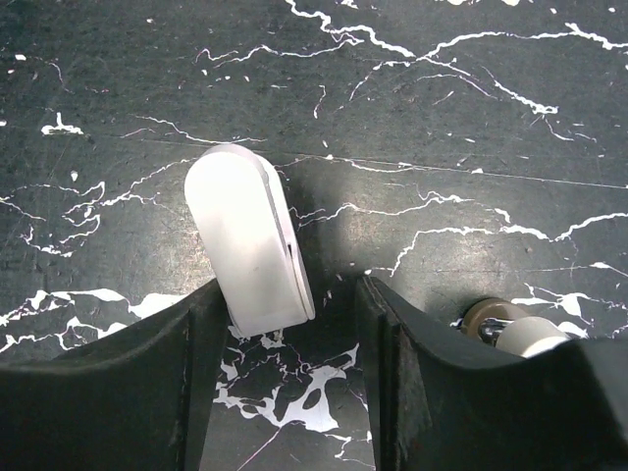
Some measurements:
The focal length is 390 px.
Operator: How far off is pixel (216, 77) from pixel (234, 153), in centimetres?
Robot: 7 centimetres
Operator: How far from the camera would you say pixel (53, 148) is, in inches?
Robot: Roughly 6 inches from the viewpoint.
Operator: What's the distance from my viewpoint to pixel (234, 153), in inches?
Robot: 4 inches.
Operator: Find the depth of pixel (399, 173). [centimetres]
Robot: About 15 centimetres.
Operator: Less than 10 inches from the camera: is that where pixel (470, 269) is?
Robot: yes
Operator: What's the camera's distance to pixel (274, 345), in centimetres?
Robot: Roughly 15 centimetres.
